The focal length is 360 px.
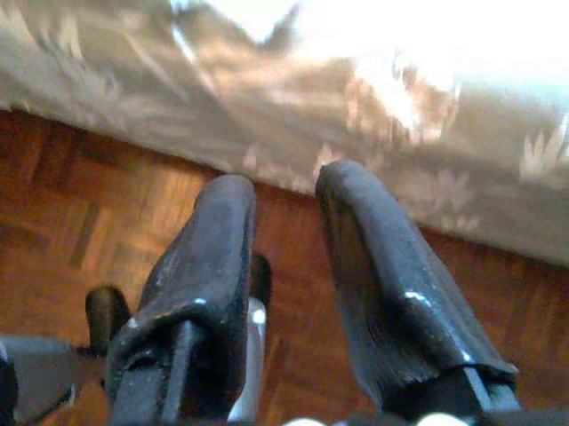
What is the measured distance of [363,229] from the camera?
0.07 metres

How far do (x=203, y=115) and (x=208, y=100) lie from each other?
0.04 metres

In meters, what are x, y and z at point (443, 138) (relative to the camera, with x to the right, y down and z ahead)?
(0.132, -0.059, 0.294)

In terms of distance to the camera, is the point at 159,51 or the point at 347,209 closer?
the point at 347,209

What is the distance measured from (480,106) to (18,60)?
416 mm

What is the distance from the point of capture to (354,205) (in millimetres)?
72

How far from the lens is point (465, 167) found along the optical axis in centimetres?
32.1

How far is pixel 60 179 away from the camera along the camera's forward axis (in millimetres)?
701

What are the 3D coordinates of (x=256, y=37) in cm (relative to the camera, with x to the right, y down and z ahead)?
(-2.0, -13.1, 27.0)

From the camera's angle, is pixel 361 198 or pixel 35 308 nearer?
pixel 361 198

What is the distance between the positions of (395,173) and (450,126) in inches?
3.53

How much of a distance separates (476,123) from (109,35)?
30.0 centimetres

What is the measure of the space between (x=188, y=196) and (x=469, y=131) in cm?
51.4

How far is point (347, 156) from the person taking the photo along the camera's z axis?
360 mm

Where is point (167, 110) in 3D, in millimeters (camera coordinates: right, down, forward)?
(-120, -104, 373)

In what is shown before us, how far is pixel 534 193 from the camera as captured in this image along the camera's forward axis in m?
0.33

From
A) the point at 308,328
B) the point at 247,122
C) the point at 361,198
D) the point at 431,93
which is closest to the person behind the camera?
the point at 361,198

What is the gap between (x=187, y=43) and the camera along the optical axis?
0.28 metres

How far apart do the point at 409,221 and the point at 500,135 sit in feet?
0.86

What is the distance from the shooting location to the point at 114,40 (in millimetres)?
290

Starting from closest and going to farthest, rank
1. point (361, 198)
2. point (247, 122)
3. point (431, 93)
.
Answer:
point (361, 198), point (431, 93), point (247, 122)

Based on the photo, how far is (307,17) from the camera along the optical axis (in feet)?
0.86

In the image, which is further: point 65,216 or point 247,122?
point 65,216
